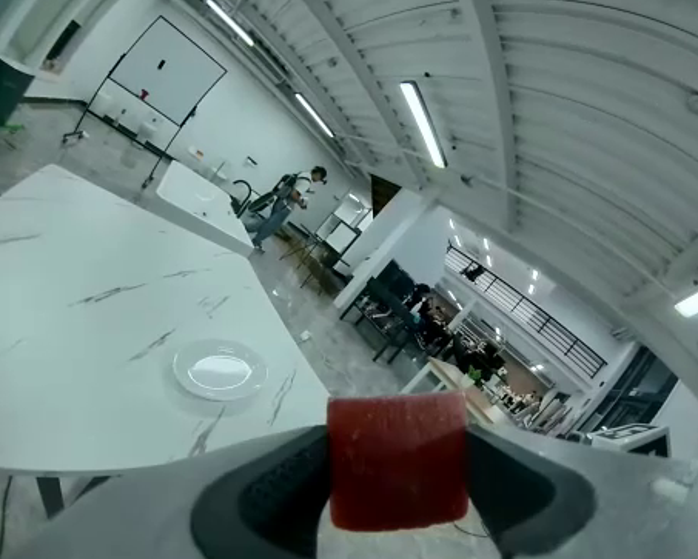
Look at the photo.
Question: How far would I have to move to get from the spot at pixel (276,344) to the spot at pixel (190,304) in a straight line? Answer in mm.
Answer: ~212 mm

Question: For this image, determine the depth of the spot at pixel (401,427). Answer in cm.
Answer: ~8.7 cm

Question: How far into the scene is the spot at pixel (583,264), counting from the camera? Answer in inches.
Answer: ~83.5 in

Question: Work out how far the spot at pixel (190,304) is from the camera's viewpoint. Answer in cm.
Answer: ~45.0 cm

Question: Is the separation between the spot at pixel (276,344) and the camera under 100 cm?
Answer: yep

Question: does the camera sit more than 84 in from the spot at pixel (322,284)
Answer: yep

